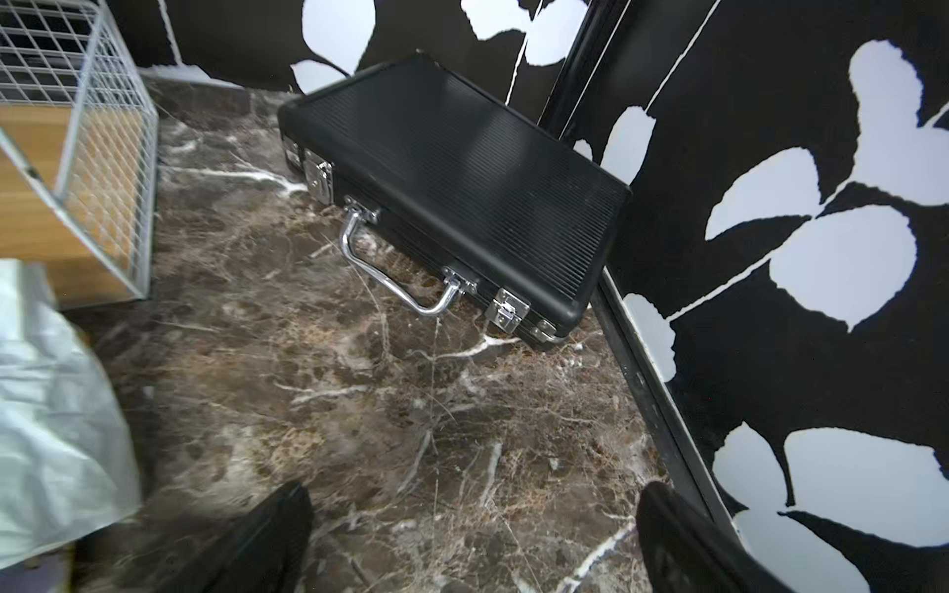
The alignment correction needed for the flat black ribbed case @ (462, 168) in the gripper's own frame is 9mm to the left and 56mm up.
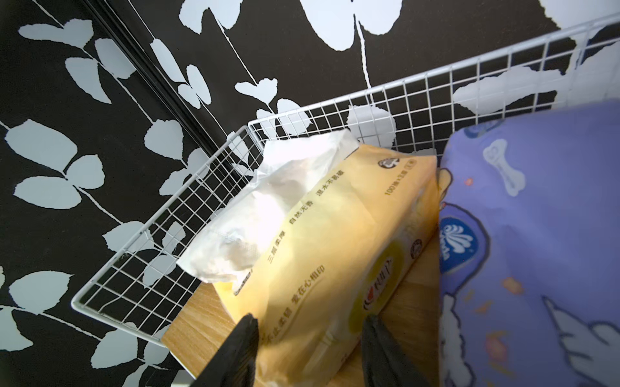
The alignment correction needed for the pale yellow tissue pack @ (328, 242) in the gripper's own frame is 9mm to the right and 26mm up.
